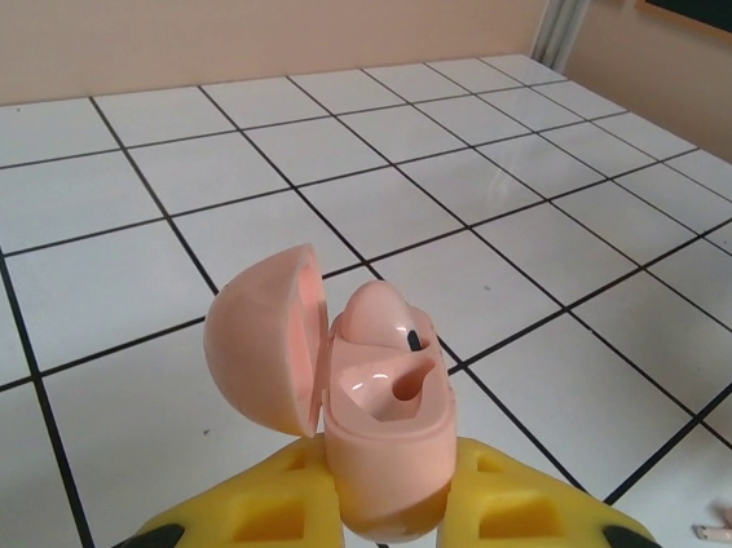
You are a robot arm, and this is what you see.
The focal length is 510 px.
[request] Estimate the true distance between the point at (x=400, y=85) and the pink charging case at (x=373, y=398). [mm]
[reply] approximately 570 millimetres
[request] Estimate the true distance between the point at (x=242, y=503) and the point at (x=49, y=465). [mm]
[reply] approximately 201 millimetres
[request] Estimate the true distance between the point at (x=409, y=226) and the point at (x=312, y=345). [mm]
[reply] approximately 312 millimetres
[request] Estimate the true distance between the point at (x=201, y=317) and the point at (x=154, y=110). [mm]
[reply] approximately 261 millimetres
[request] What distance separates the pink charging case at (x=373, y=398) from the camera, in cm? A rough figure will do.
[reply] approximately 8 centimetres
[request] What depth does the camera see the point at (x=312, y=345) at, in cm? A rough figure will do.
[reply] approximately 9 centimetres
